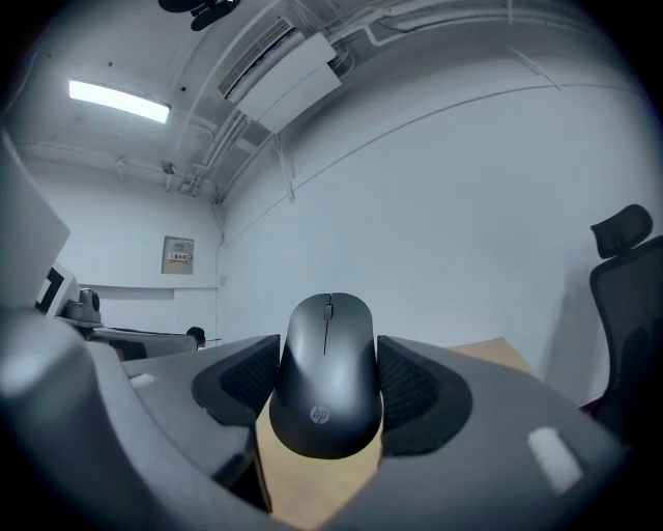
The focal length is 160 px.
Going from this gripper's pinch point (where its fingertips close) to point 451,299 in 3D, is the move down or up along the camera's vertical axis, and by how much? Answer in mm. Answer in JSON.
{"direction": "down", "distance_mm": 130}

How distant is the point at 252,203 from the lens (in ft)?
5.933

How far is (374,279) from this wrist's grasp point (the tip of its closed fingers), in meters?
0.812

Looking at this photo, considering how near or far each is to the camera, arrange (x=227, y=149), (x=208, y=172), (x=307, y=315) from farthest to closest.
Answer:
(x=208, y=172) → (x=227, y=149) → (x=307, y=315)

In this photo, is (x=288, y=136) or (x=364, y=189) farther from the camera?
(x=288, y=136)

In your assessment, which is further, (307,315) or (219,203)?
(219,203)

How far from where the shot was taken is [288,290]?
4.213ft

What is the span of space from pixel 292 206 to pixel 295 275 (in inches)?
24.05

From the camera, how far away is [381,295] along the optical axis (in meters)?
0.836

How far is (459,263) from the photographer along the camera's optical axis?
0.622 meters

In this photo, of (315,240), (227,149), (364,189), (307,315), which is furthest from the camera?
(227,149)

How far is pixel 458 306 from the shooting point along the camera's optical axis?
605 millimetres

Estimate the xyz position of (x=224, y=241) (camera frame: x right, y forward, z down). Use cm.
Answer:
(-169.6, 226.2, -32.0)

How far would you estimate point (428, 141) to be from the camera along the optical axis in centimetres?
71.5

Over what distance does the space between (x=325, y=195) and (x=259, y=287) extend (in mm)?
1124

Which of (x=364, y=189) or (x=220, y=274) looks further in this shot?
(x=220, y=274)

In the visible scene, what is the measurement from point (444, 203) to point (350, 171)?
2.158 ft

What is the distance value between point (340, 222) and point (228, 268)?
1893 mm

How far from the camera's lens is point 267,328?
4.671 ft

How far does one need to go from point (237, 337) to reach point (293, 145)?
248.4 centimetres

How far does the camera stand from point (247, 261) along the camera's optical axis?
175.3 centimetres

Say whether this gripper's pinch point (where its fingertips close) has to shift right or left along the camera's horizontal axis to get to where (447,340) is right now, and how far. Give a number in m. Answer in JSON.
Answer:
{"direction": "right", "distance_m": 0.580}

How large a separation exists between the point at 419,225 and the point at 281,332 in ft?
4.411

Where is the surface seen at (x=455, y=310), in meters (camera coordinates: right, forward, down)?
(0.600, 0.611, 0.236)

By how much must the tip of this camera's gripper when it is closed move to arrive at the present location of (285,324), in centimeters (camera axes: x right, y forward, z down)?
(-37.1, 117.4, 49.5)

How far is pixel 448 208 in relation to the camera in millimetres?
664

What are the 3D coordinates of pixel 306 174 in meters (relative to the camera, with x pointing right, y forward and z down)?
(-0.204, 1.290, -0.767)
